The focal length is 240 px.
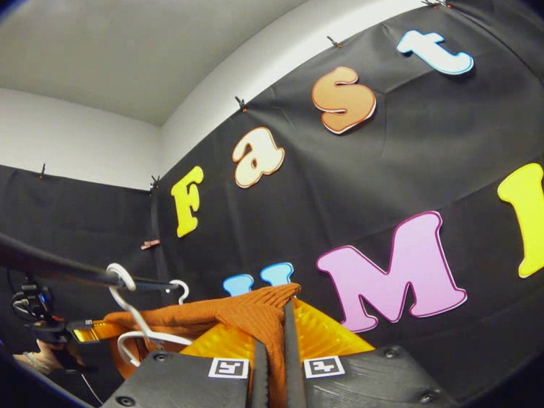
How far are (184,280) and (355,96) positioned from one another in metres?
1.074

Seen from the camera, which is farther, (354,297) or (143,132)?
(143,132)

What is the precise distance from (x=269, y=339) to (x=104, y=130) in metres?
2.643

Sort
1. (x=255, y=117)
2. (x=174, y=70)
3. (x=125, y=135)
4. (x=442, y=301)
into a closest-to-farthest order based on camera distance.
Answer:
(x=442, y=301)
(x=255, y=117)
(x=174, y=70)
(x=125, y=135)

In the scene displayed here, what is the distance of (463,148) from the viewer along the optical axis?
1.307 feet

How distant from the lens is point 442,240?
0.416 meters

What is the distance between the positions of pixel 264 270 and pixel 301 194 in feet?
0.981

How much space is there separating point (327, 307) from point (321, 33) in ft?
5.304

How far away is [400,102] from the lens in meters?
0.511

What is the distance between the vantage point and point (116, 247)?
1024 mm

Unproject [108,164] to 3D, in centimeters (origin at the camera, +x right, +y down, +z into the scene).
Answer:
(-152.5, -38.5, 172.8)

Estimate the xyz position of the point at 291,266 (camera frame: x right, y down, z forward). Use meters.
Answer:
(0.057, 0.209, 0.656)

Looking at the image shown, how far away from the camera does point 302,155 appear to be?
688 mm

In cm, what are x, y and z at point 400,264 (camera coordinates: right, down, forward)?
(30.3, 16.7, 47.2)

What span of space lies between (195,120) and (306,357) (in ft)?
6.511

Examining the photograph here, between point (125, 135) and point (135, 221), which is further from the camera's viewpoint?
point (125, 135)

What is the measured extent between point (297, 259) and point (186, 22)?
2.074m

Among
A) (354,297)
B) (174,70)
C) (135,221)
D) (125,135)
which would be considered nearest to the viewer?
(354,297)

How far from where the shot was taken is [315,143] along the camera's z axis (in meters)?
0.668

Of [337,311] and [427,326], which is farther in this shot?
[337,311]

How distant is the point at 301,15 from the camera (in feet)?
3.904

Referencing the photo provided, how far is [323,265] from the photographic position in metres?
0.598

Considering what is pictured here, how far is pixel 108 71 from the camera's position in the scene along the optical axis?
1379 millimetres
